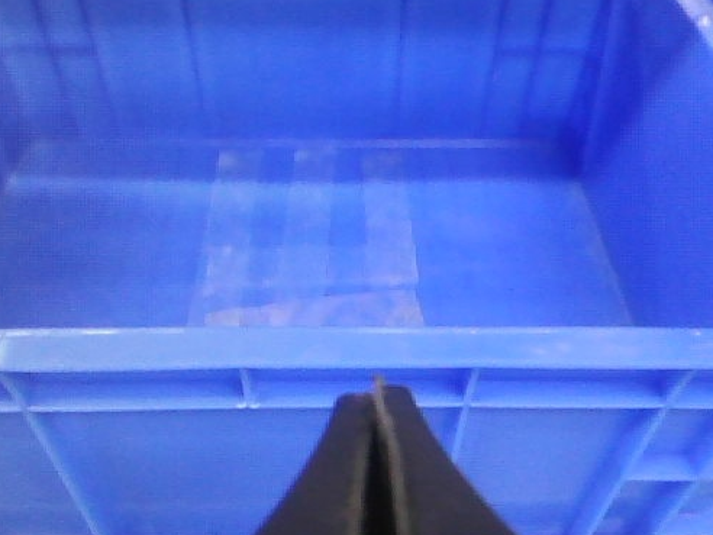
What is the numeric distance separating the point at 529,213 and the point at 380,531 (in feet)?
1.358

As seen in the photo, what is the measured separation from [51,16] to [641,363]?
415 mm

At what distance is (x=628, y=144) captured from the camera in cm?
42.7

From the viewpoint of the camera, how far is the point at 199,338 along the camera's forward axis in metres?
0.209

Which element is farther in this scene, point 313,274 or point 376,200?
point 376,200

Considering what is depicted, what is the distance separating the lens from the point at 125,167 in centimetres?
50.9

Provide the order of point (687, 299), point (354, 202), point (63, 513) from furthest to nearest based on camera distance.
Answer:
point (354, 202) > point (687, 299) > point (63, 513)

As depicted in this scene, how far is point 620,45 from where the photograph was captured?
0.433m

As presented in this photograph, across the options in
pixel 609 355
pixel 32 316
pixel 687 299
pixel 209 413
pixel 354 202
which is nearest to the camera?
pixel 609 355

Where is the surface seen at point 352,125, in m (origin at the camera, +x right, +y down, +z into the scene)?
(-0.003, -0.104, 0.518)

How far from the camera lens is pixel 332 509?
80mm

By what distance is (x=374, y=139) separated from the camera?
52.8cm

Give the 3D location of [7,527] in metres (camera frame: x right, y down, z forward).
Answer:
(-0.141, 0.105, 0.296)

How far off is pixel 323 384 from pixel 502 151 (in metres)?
0.348

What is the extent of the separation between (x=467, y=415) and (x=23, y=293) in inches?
12.18

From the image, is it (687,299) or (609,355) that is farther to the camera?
(687,299)

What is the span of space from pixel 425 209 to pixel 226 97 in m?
0.159

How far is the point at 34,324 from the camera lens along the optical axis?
1.368 feet

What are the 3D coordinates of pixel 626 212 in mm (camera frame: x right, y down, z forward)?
(162, -33, 428)

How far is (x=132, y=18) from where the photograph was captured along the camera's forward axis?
0.453m

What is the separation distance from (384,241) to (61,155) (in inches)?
9.52

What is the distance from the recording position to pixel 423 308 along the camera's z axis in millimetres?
437
